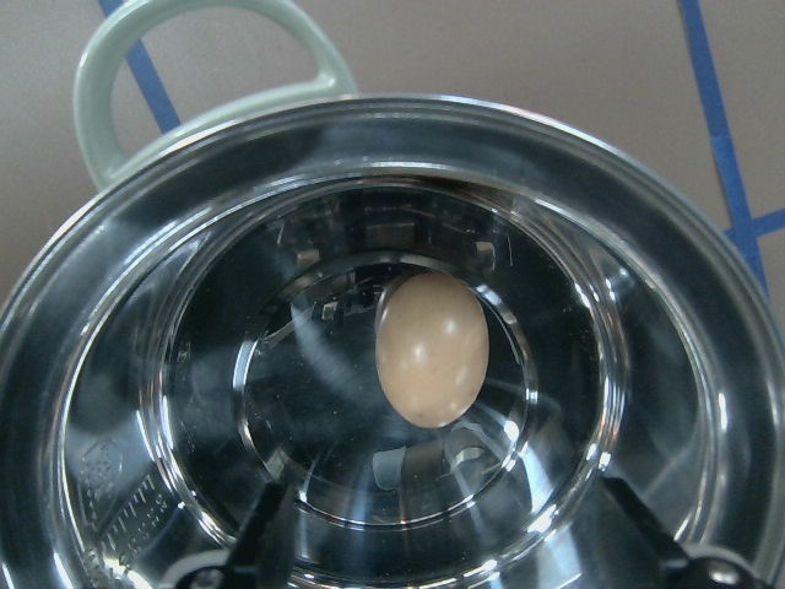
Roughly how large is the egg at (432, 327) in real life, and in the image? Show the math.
True span ≈ 6.7 cm
Edges: (432, 273), (432, 427)
Span in pixels = 427 − 273 = 154 px
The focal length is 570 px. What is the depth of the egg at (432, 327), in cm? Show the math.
Depth = focal length × true span / span in pixels = 570 × 6.7 / 154 = 24.8 cm
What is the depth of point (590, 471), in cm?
25.0
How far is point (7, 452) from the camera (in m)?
0.15
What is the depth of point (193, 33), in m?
0.25
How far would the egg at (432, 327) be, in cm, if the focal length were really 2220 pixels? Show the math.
Depth = focal length × true span / span in pixels = 2220 × 6.7 / 154 = 96.6 cm
